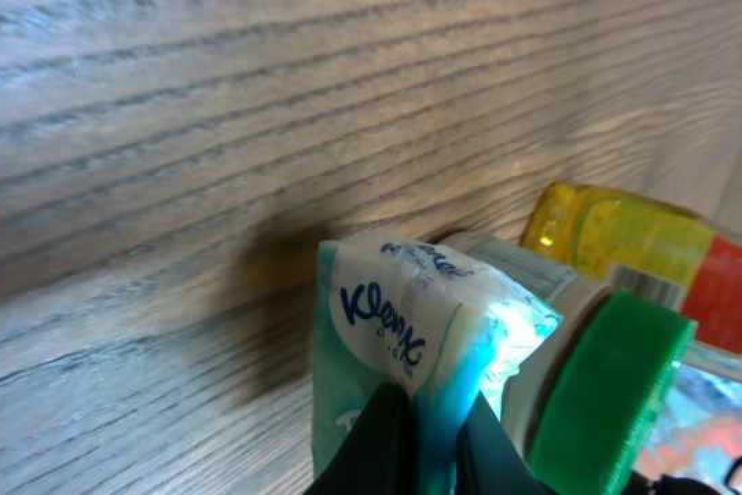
1. Would the barcode remain out of reach after the fingertips travel 30 cm straight toward it? Reply YES or NO.
NO
2. The mint-green plastic wipes pack is staying where it is; to get the barcode there, must it go farther from the camera or closer to it?
closer
3. quick one: does the mint-green plastic wipes pack move right or left to get to the barcode?
right
